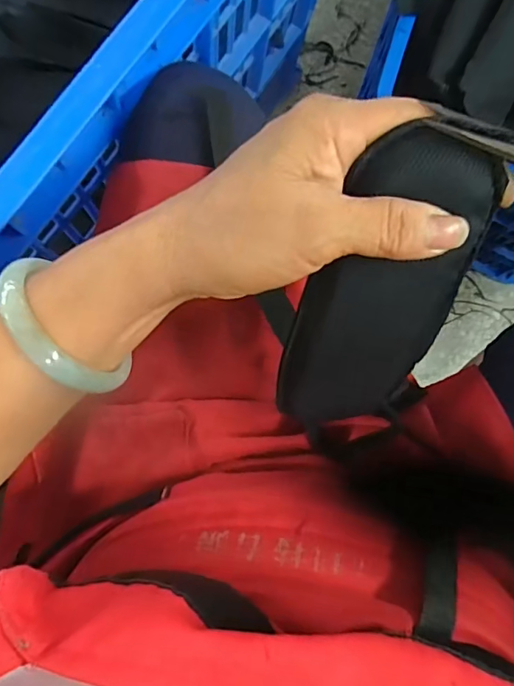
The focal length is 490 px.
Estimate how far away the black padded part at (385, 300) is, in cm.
22.8
